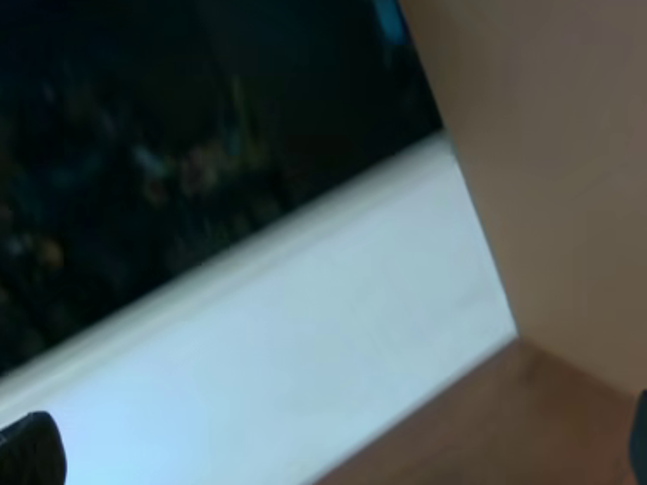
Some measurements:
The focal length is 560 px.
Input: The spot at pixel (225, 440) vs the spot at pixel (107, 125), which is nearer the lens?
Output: The spot at pixel (225, 440)
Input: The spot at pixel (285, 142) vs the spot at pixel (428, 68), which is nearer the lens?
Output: The spot at pixel (428, 68)
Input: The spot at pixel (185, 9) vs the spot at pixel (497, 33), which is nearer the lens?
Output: The spot at pixel (497, 33)
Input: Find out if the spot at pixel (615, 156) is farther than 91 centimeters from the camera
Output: No
